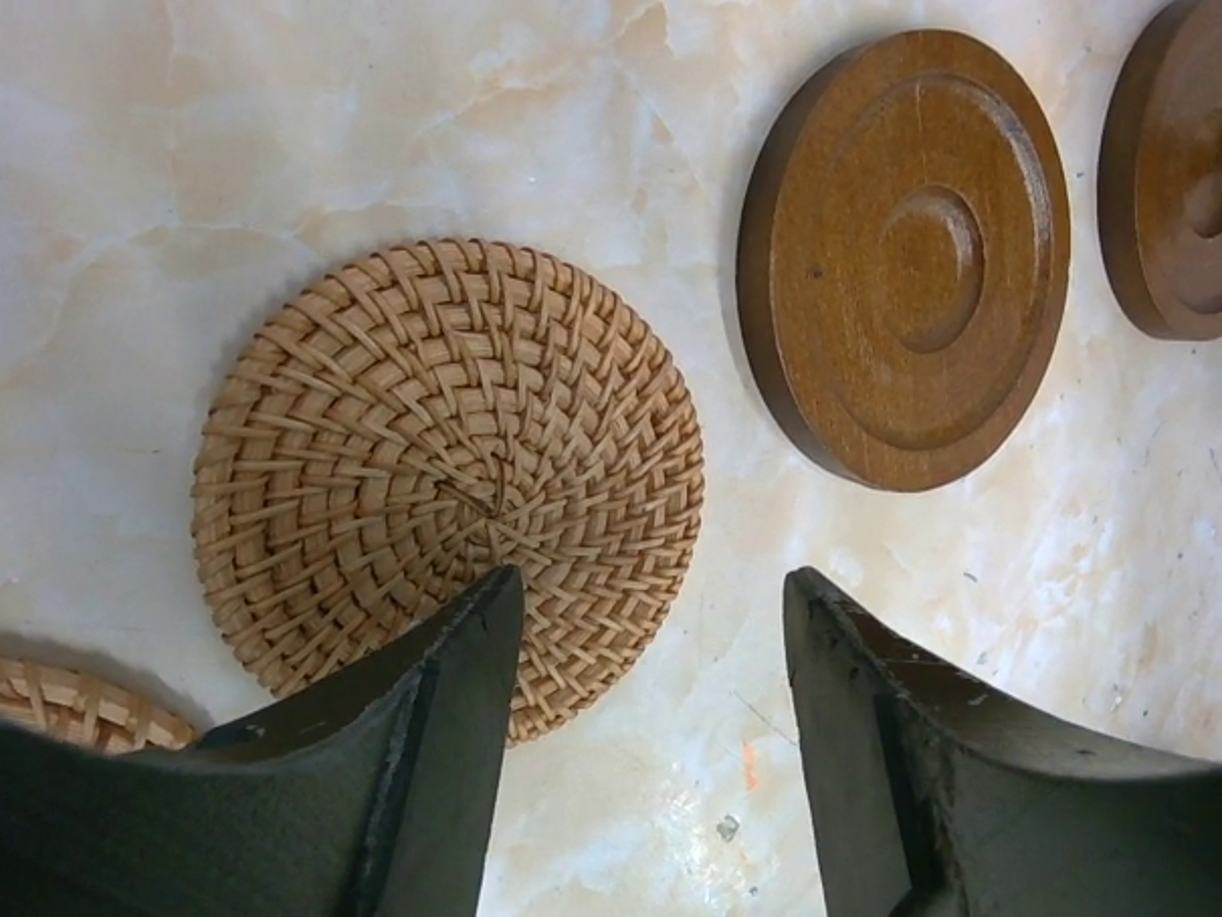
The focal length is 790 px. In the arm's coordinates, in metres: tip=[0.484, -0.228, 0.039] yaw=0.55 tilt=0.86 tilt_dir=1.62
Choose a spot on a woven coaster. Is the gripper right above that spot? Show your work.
Woven coaster: pixel (455, 413)
Spot straight below the gripper: (608, 566)
Gap right in the image ≈ -0.032 m
Gap up in the image ≈ 0.034 m
Image right, in the arm's axes = (cos(yaw), sin(yaw)) = (cos(0.55), sin(0.55)) = (0.853, 0.523)
Image up, in the arm's axes = (-sin(yaw), cos(yaw)) = (-0.523, 0.853)
Move = gap right × image right + gap up × image up = -0.032 × (0.853, 0.523) + 0.034 × (-0.523, 0.853) = (-0.045, 0.012) m
New position = tip + move = (0.484, -0.228) + (-0.045, 0.012) = (0.439, -0.216) m
Length of the move = √((-0.045)² + 0.012²) = 0.047 m
Lined up (within 0.02 m)? 0.047 ≥ 0.02, so no
